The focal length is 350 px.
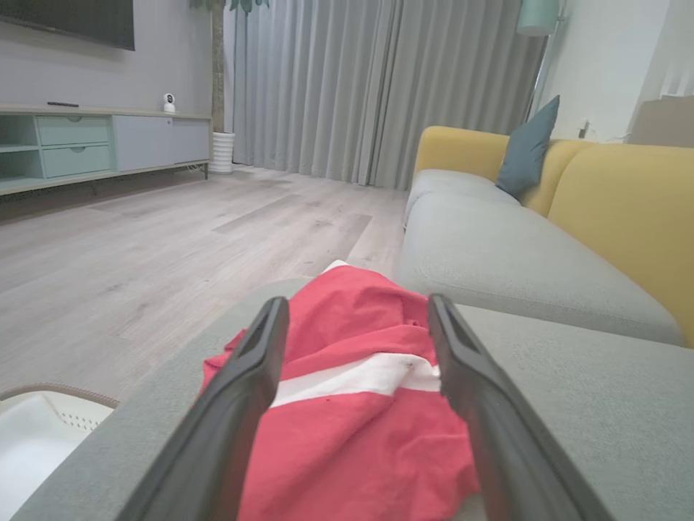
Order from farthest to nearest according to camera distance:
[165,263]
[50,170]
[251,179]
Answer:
[251,179] > [50,170] > [165,263]

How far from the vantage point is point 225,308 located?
3.717 feet

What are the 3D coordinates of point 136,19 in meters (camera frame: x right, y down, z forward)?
(-1.440, -1.652, 2.442)

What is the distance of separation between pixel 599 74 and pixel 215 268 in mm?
2344

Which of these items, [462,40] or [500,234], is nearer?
[500,234]

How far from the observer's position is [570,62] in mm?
2489

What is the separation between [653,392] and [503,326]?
17.4cm

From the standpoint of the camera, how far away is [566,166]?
154.7cm

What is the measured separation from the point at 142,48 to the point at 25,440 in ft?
9.349

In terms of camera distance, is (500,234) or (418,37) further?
(418,37)

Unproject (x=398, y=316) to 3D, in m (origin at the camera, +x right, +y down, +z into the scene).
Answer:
(0.042, 0.046, 0.287)

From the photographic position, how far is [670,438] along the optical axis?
11.67 inches

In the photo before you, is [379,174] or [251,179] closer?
[251,179]

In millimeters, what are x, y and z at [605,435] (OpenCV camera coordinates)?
(231, 156, 295)

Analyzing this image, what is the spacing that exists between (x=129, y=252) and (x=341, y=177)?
267.7 cm

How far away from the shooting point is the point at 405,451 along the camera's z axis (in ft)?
0.769

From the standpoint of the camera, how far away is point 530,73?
3232mm

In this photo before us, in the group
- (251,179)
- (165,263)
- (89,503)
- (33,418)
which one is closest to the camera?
(89,503)

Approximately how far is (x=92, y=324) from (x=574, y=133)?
267.1 cm

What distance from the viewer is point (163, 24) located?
2670mm

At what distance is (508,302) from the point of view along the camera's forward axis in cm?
67.4

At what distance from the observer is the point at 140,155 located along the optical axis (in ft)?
7.324

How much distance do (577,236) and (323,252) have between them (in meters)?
1.053
